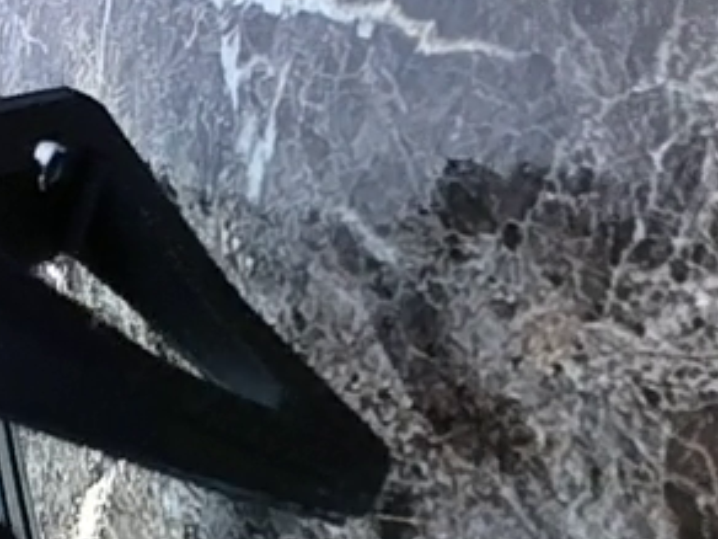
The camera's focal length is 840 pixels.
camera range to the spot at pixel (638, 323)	9 cm
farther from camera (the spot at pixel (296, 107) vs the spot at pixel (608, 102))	the spot at pixel (296, 107)
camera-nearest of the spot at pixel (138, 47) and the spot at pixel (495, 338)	the spot at pixel (495, 338)
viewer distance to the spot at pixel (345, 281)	14 cm
